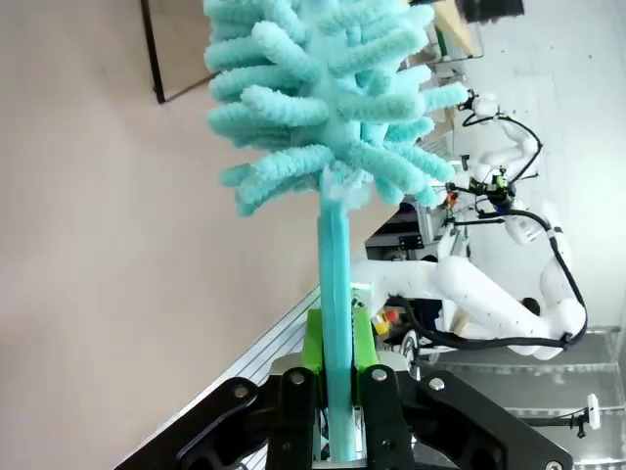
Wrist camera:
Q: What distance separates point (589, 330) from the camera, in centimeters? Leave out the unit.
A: 315.7
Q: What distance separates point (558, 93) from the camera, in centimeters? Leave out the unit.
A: 257.2
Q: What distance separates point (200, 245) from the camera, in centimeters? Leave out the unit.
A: 45.9
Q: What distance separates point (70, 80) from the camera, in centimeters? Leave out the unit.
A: 29.7
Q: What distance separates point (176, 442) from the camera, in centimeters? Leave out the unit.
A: 7.6
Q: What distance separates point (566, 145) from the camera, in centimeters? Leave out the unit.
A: 271.1
